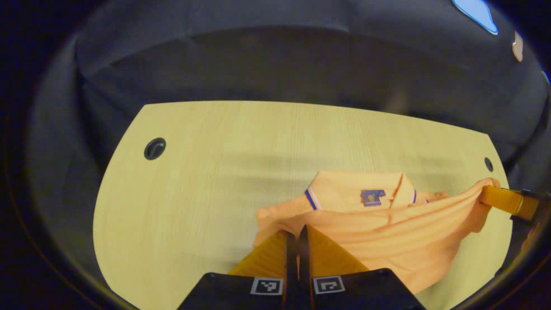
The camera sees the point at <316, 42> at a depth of 249 mm.
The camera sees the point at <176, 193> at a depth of 265 mm.
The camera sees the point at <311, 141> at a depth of 321 mm.
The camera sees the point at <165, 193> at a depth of 265 mm.
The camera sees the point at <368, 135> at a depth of 329 mm.
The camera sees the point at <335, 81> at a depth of 309 mm.
